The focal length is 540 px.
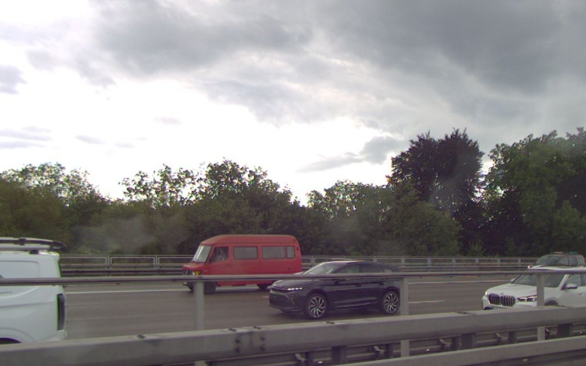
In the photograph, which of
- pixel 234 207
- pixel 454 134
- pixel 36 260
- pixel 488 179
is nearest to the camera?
pixel 36 260

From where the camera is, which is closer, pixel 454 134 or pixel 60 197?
pixel 60 197

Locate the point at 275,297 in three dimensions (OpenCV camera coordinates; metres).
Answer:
(-0.50, 3.26, 15.61)

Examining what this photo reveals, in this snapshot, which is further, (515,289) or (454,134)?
(454,134)

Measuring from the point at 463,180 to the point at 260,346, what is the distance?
75959mm

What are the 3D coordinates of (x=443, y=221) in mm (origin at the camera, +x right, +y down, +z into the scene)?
(14674, 3657, 51742)

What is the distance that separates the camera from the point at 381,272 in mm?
5754

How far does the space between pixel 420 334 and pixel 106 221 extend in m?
37.7

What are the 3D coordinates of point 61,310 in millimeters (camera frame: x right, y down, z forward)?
(-3435, 1819, 7836)

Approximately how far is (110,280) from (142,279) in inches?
12.6

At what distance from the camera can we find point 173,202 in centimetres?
4026

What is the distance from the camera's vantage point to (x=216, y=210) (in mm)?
42257

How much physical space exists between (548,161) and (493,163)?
6.67 meters

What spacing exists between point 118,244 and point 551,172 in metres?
49.4

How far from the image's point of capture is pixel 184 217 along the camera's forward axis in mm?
40004

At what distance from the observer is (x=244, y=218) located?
4266cm

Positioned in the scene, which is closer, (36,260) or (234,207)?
(36,260)

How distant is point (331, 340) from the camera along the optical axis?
3.62 metres

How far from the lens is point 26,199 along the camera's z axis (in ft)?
138

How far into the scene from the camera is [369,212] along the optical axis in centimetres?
4970

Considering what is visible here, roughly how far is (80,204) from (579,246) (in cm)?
5481

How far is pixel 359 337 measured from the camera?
147 inches

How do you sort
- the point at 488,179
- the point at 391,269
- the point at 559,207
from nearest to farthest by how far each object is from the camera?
the point at 391,269
the point at 559,207
the point at 488,179
